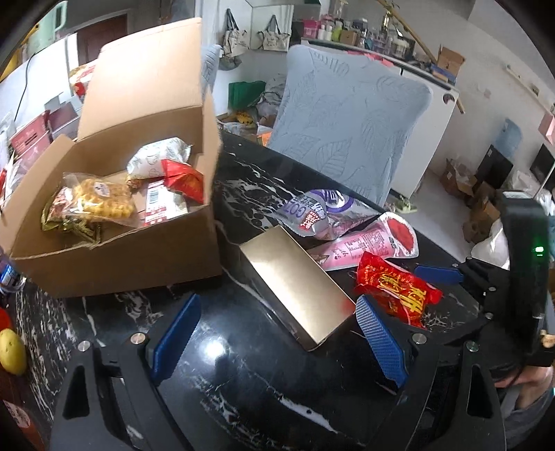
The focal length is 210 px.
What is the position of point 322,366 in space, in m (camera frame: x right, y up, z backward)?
(0.038, -0.107, -0.148)

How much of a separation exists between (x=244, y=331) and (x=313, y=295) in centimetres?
6.6

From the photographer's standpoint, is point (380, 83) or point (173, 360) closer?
point (173, 360)

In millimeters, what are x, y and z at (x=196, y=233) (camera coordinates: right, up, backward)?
(-55, 1, -140)

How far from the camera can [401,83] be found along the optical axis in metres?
0.392

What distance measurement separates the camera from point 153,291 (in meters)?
0.175

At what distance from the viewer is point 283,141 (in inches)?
23.94

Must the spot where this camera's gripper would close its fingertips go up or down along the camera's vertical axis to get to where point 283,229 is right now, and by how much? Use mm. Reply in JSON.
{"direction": "up", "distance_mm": 39}

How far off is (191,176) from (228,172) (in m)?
0.085

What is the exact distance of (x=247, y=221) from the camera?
23.9cm

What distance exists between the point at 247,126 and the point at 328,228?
5.705ft

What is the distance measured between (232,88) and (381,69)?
5.835 ft

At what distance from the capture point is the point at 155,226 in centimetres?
11.7

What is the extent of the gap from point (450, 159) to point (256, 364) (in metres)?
2.634

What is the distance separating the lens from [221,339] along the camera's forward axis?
0.156 meters

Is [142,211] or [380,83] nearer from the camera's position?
[142,211]

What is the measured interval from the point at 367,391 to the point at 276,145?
0.644m

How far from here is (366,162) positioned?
521 millimetres

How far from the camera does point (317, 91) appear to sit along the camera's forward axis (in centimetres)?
50.7

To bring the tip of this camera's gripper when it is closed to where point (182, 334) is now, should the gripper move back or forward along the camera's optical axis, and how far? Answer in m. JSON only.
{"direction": "back", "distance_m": 0.048}

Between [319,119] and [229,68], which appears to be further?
[229,68]

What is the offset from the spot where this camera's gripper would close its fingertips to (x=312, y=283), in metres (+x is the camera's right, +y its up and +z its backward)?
(0.027, -0.002, -0.025)

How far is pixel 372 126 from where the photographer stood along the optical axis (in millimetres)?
478

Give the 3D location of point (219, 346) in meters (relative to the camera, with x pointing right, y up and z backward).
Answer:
(-0.046, -0.091, -0.153)

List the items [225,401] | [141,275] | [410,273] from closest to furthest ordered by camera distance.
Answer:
[225,401] → [141,275] → [410,273]

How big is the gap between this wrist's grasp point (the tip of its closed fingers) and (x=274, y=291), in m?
0.019

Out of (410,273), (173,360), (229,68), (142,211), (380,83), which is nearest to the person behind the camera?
(173,360)
